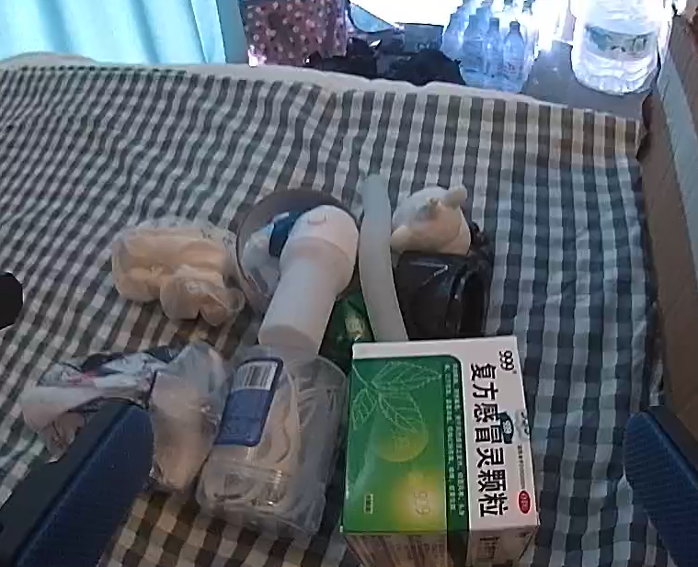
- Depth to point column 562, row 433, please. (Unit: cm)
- approximately 29 cm
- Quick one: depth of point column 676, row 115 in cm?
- approximately 27 cm
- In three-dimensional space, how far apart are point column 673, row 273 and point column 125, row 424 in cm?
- approximately 27 cm
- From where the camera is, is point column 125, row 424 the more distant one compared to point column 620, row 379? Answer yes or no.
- no
